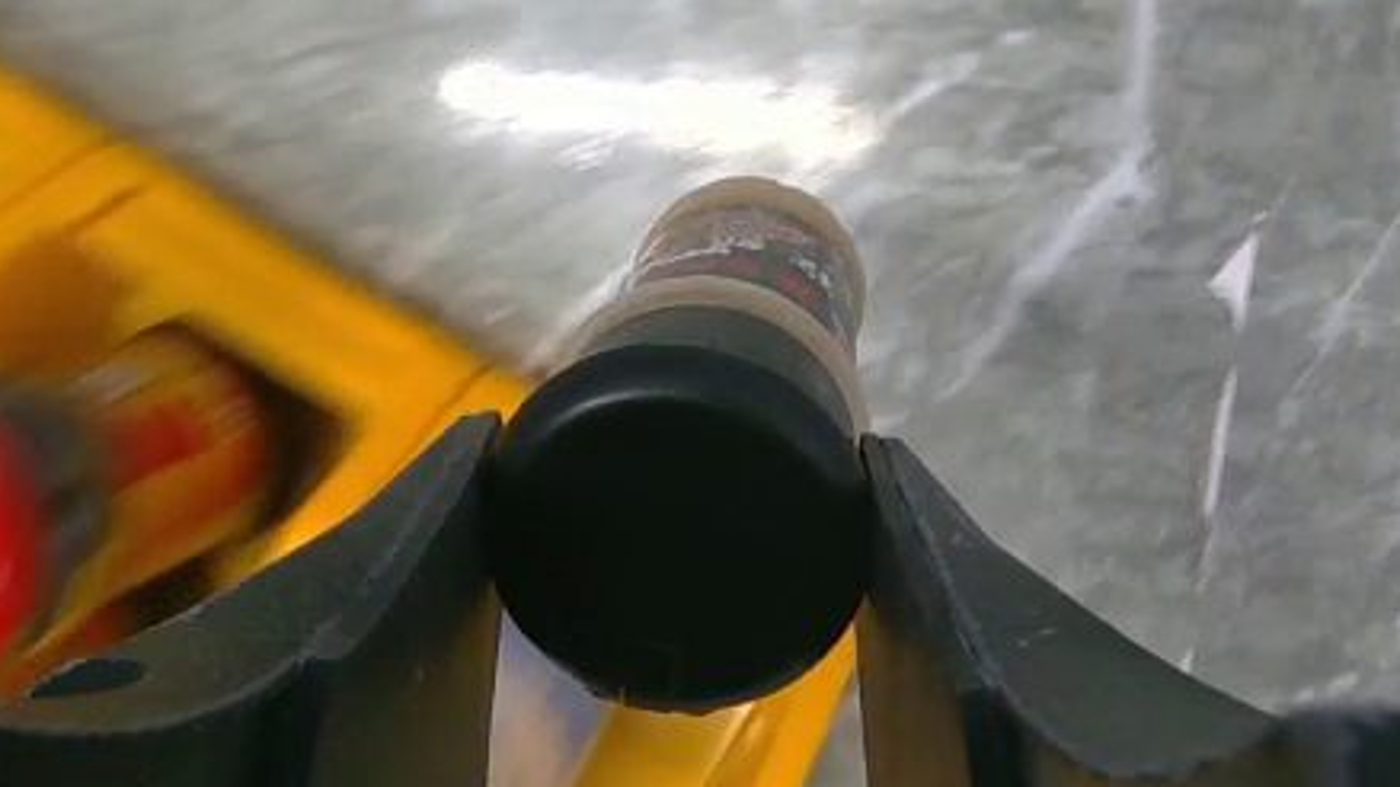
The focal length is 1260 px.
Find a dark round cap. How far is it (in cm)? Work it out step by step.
Position in the image: (676, 507)
Edge pixels: (679, 347), (679, 708)
Span in pixels = 708 - 347 = 361 px
True span ~ 3.9 cm
Distance from the camera = focal length * true span / span in pixels = 1260 * 3.9 / 361 = 13.6 cm
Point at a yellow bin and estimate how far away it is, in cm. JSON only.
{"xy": [59, 244], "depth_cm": 31.8}
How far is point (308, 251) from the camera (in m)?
0.362
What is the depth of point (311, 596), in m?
0.092
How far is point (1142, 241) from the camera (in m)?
0.329
